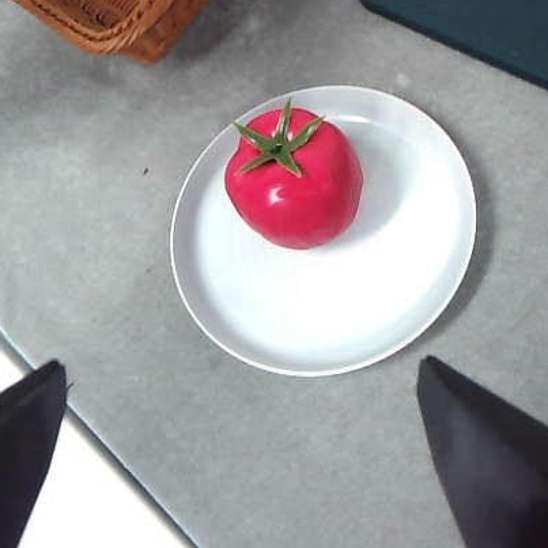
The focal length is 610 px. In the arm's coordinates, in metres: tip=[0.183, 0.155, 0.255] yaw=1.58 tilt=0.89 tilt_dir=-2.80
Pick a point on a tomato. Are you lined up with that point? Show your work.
Tomato: pixel (293, 172)
Going straight down, the gripper lands at: (405, 475)
Gap right in the image ≈ -0.032 m
Gap up in the image ≈ 0.143 m
Image right, in the arm's axes = (cos(yaw), sin(yaw)) = (cos(1.58), sin(1.58)) = (-0.009, 1.000)
Image up, in the arm's axes = (-sin(yaw), cos(yaw)) = (-1.000, -0.009)
Move = gap right * image right + gap up * image up = -0.032 * (-0.009, 1.000) + 0.143 * (-1.000, -0.009) = (-0.143, -0.033) m
Target = tip + move = (0.183, 0.155) + (-0.143, -0.033) = (0.040, 0.122) m
Length of the move = sqrt((-0.143)^2 + (-0.033)^2) = 0.147 m
Lined up (within 0.02 m)? 0.147 >= 0.02, so no
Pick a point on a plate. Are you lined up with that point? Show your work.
Plate: pixel (327, 310)
Going straight down, the gripper lands at: (405, 475)
Gap right in the image ≈ -0.034 m
Gap up in the image ≈ 0.089 m
Image right, in the arm's axes = (cos(yaw), sin(yaw)) = (cos(1.58), sin(1.58)) = (-0.009, 1.000)
Image up, in the arm's axes = (-sin(yaw), cos(yaw)) = (-1.000, -0.009)
Move = gap right * image right + gap up * image up = -0.034 * (-0.009, 1.000) + 0.089 * (-1.000, -0.009) = (-0.089, -0.035) m
Target = tip + move = (0.183, 0.155) + (-0.089, -0.035) = (0.094, 0.120) m
Length of the move = sqrt((-0.089)^2 + (-0.035)^2) = 0.096 m
Lined up (within 0.02 m)? 0.096 >= 0.02, so no
